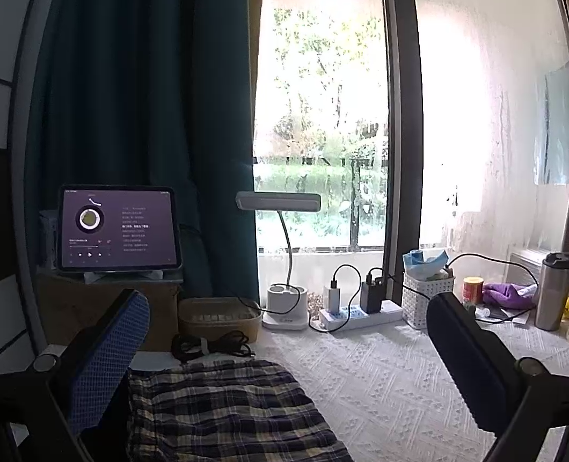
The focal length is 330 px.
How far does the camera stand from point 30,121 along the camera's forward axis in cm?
46.1

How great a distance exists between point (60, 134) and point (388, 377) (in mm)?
809

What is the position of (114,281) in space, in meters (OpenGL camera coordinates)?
(-0.296, -0.094, -0.522)

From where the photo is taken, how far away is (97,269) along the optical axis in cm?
53.2

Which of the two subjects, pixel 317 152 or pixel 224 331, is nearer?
pixel 224 331

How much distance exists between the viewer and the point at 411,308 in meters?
0.702

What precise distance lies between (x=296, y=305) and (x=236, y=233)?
21.3cm

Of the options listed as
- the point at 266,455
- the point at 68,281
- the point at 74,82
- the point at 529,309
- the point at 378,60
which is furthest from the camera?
the point at 378,60

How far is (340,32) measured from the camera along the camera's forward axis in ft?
2.367

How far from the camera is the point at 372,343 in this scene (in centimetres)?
63.7

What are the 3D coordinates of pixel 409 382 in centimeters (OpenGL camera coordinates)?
(20.9, -26.1, -49.1)

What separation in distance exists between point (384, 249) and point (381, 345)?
0.957 feet

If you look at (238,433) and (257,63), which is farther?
(257,63)

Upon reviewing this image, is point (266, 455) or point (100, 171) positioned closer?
point (266, 455)

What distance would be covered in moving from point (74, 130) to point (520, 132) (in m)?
1.190

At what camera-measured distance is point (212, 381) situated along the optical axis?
0.414 m

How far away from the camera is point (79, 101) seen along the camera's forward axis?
0.576 m

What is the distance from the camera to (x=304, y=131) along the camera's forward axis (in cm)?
76.2

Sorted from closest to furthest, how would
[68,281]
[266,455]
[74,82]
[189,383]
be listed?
1. [266,455]
2. [189,383]
3. [68,281]
4. [74,82]

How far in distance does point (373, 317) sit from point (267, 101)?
0.558 m

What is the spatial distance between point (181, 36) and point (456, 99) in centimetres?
69.4

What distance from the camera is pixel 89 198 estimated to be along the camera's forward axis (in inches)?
22.23

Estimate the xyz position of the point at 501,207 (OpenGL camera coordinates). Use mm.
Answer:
(634, 54, -818)
